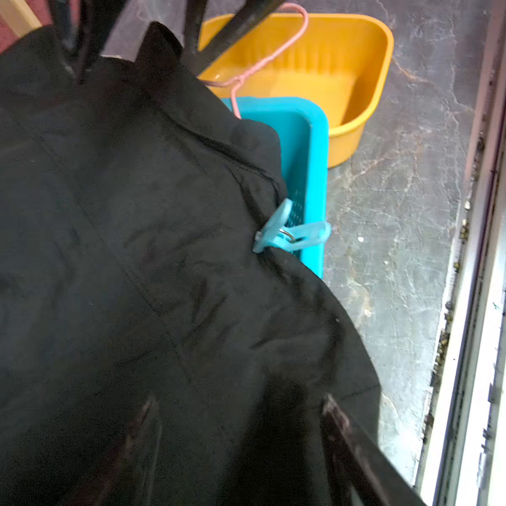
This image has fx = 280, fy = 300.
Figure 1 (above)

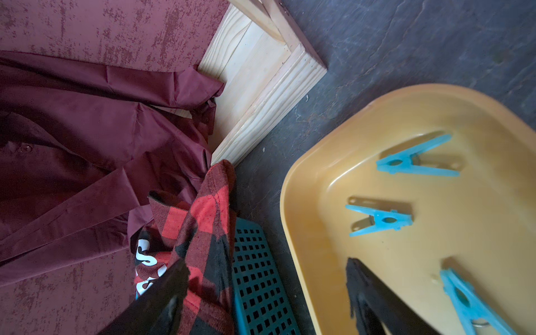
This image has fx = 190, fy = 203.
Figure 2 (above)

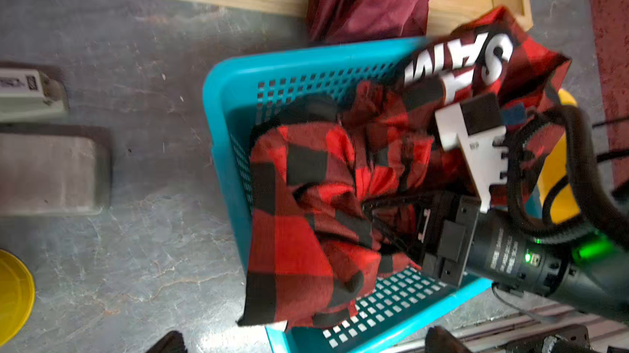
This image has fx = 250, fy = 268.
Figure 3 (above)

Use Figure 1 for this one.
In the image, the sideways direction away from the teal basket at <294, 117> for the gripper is left.
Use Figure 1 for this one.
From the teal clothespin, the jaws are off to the left as seen in the photo.
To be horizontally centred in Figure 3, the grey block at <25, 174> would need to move right.
